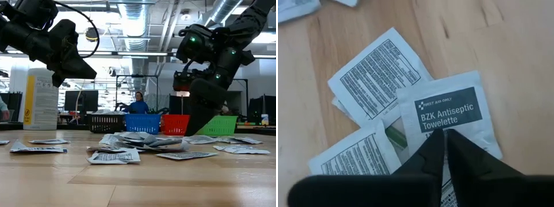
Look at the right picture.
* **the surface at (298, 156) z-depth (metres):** 0.124
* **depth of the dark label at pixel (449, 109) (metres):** 0.110
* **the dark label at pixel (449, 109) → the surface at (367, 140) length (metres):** 0.053
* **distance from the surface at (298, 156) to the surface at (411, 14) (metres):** 0.116
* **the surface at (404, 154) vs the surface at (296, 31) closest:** surface at (404, 154)
